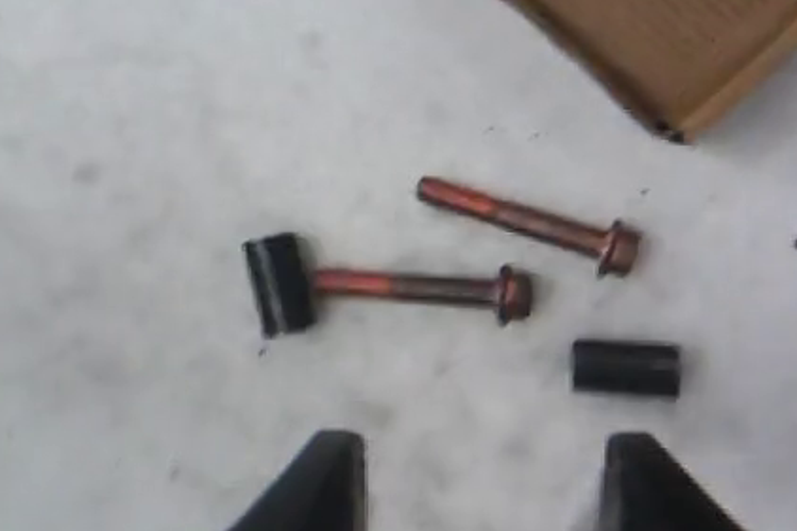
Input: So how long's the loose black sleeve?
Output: 1.3 in
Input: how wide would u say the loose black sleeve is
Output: 0.7 in
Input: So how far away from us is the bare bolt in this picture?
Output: 11.7 in
